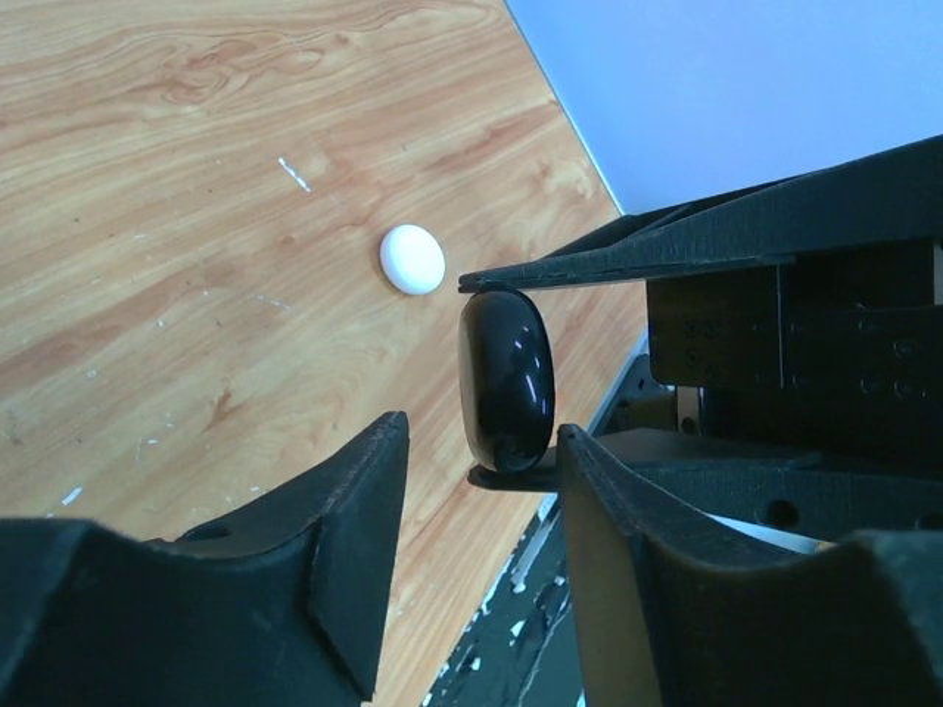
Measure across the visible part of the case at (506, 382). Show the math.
Physical size ≈ 4.5 cm
Opposite edges: (500, 290), (513, 471)
Apparent size = √((513 - 500)² + (471 - 290)²) = 181 px
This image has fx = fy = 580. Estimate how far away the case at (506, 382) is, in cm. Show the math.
Depth = focal length · physical size / apparent size = 580 · 4.5 / 181 = 14.4 cm
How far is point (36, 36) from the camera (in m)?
0.28
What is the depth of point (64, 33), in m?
0.29
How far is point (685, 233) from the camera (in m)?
0.14
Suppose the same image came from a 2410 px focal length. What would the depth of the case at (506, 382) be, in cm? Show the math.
Depth = focal length · physical size / apparent size = 2410 · 4.5 / 181 = 59.9 cm
